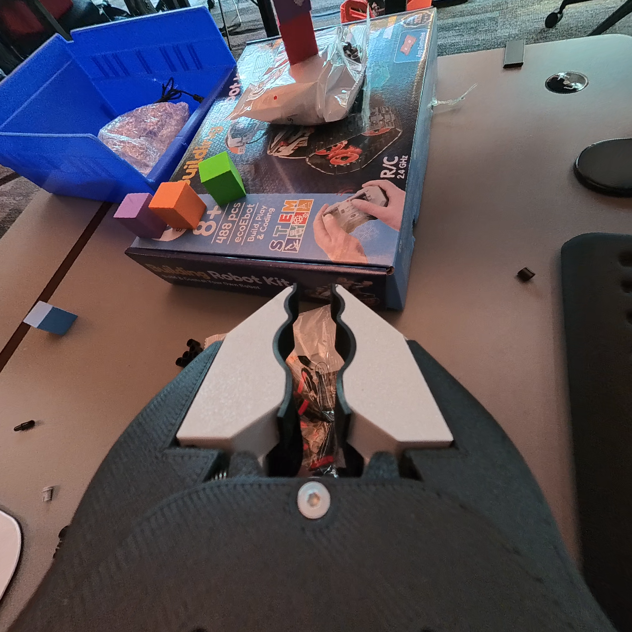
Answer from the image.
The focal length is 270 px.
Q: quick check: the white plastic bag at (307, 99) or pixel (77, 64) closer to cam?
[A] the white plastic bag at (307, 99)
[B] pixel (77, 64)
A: [A] the white plastic bag at (307, 99)
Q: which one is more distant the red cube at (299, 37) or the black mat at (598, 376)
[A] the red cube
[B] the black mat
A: [A] the red cube
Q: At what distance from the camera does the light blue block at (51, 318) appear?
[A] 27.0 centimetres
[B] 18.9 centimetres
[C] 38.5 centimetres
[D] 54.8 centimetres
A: [A] 27.0 centimetres
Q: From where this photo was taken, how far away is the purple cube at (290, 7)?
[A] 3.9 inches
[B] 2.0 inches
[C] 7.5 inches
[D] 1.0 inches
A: [C] 7.5 inches
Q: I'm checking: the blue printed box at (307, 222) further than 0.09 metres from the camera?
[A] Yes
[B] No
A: [A] Yes
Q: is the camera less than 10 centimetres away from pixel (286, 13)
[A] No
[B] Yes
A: [A] No
